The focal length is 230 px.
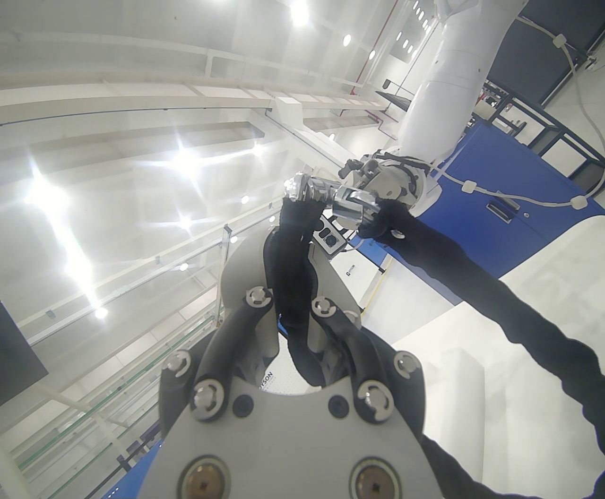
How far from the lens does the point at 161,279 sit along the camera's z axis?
414.2 cm

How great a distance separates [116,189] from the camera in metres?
3.096

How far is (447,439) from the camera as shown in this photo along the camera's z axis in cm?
25.4

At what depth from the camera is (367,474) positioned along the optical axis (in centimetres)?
4.8

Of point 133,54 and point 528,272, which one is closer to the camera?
point 528,272

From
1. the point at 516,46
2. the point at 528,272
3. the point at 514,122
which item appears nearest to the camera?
the point at 528,272

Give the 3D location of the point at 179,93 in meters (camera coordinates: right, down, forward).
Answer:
(-1.498, -2.063, 2.881)

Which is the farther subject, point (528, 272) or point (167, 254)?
point (167, 254)

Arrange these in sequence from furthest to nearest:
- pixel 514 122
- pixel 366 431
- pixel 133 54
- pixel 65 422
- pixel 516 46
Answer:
pixel 65 422
pixel 514 122
pixel 133 54
pixel 516 46
pixel 366 431

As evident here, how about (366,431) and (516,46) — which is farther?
(516,46)

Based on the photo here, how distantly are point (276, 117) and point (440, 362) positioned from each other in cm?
461.6

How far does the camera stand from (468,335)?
41.2cm

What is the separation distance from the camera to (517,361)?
28.0 centimetres

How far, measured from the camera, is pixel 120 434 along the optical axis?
389.3cm

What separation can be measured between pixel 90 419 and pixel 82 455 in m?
0.637

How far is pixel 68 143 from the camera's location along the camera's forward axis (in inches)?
99.40

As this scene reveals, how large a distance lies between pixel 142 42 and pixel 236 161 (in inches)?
87.40

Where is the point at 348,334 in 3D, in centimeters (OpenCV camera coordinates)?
(2.0, 3.0, 8.0)

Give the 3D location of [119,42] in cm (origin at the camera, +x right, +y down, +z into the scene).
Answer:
(-181.6, -216.9, 213.2)

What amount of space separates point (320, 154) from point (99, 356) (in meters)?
5.542

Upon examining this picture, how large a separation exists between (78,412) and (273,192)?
5.734 meters

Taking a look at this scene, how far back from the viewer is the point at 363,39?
4510 mm

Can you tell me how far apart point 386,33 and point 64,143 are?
6335 mm
